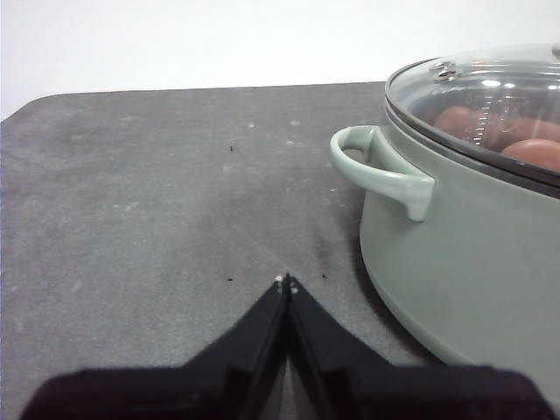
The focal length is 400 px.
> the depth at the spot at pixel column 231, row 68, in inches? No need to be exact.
I'd say 29in.
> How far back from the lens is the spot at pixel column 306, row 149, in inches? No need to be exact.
Its depth is about 20in.
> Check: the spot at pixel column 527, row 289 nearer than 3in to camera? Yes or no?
no
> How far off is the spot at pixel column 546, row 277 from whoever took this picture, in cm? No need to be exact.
It's roughly 16cm from the lens.
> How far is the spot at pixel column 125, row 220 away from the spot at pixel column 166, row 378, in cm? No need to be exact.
I'd say 35cm.
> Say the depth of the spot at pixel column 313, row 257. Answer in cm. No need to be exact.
Its depth is about 32cm.
